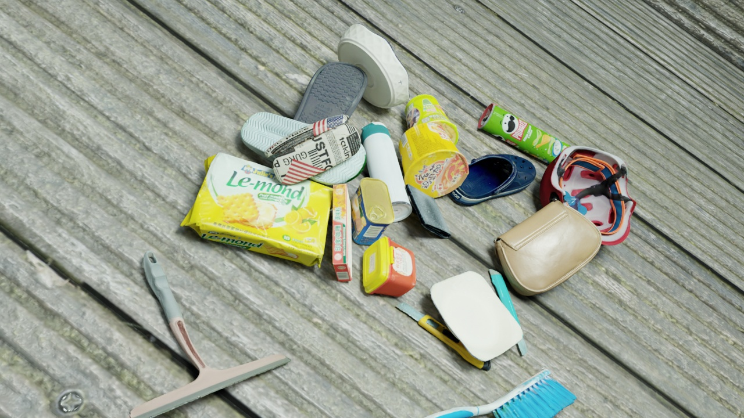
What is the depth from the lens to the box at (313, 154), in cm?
93.9
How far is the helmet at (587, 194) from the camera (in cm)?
123.3
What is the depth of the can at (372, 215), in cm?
99.9
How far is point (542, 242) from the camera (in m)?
1.045
